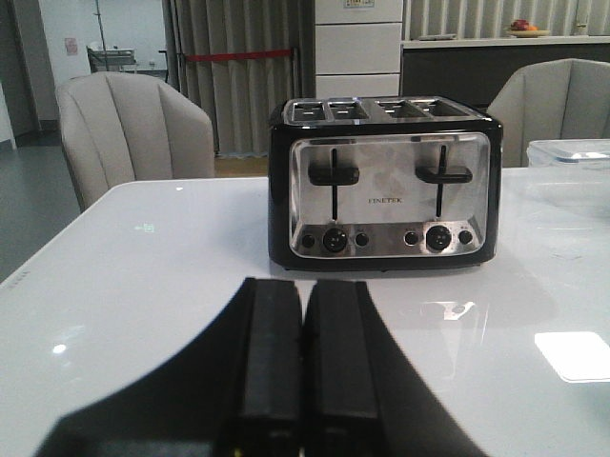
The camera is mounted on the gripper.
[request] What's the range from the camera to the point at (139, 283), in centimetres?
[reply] 53.8 centimetres
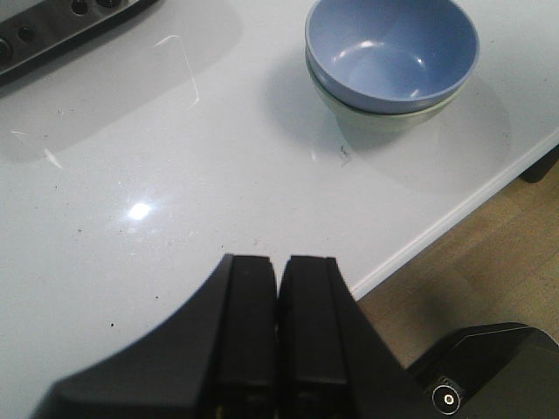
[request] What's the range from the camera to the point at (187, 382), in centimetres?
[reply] 6.6 centimetres
